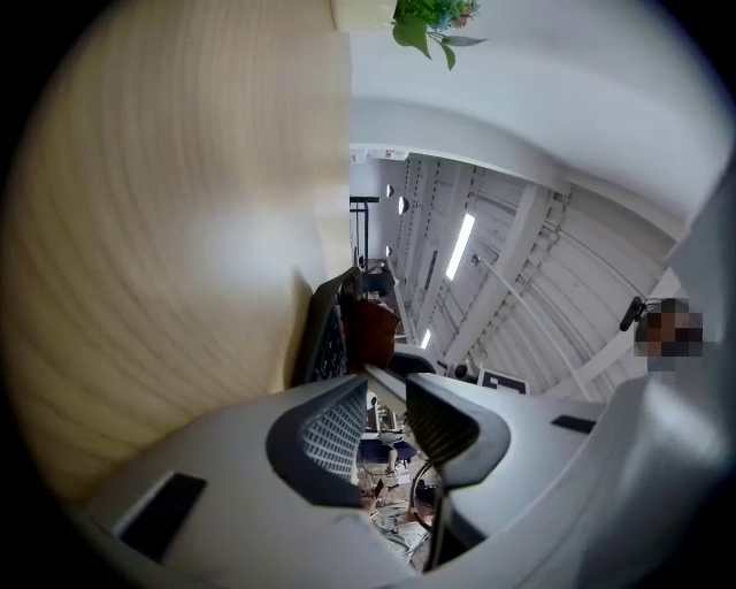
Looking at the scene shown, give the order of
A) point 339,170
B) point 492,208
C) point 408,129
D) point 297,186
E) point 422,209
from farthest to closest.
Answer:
1. point 422,209
2. point 492,208
3. point 408,129
4. point 339,170
5. point 297,186

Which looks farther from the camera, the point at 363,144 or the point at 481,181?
the point at 481,181

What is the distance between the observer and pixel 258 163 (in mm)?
63

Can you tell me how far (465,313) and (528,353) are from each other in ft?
5.67

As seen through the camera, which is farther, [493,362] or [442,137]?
[493,362]

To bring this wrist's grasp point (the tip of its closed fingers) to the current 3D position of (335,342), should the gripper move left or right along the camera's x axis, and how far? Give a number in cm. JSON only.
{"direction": "left", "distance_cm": 4.9}

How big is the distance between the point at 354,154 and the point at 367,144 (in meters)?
0.74

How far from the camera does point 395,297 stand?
5.50 m

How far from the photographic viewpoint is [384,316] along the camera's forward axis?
181 mm

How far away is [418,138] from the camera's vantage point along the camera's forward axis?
0.91 meters

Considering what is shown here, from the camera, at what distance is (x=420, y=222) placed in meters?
5.03

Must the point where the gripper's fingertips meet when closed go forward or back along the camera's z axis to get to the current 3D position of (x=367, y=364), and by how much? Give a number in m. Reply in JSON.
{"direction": "forward", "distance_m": 0.075}

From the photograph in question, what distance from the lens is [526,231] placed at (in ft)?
5.54

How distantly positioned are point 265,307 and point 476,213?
3.78 m

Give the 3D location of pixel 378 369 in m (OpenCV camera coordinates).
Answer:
(-0.003, 0.089, 0.180)

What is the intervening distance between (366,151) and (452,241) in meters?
3.00

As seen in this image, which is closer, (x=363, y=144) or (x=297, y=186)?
(x=297, y=186)

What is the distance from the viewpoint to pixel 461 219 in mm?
3528

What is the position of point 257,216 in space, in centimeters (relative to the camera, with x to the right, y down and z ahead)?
(-6.1, -3.6, 7.1)

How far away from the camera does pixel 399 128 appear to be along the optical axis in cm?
86.1

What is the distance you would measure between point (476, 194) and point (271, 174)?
12.645 ft

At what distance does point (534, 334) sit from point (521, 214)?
1.58m

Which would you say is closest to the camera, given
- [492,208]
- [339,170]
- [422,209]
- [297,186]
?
[297,186]

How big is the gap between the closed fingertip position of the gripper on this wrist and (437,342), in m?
5.40

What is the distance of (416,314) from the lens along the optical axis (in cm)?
541.9

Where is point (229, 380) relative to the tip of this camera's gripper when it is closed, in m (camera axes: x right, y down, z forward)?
(-0.067, -0.018, -0.060)

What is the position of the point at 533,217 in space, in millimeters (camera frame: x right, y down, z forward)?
(1779, -840, 1570)
